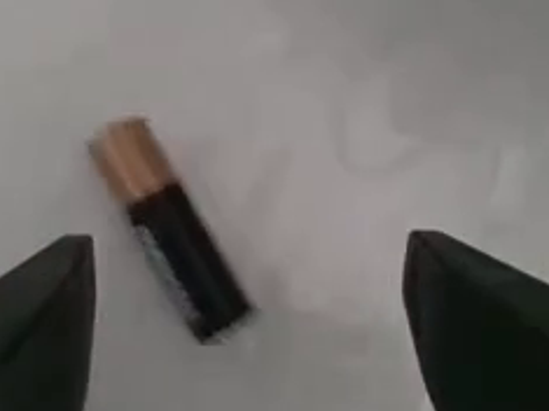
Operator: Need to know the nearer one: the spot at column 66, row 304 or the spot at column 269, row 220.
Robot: the spot at column 66, row 304
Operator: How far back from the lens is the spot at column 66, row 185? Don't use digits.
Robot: one hundred sixty-six millimetres
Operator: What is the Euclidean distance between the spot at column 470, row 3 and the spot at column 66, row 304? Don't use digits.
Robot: one hundred thirty-seven millimetres
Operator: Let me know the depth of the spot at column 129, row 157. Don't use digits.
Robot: one hundred fifty-nine millimetres
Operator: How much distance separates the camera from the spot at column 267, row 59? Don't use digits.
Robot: one hundred seventy-seven millimetres
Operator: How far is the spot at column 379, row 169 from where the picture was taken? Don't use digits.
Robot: one hundred seventy-eight millimetres
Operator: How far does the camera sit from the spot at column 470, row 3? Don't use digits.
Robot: one hundred eighty-seven millimetres
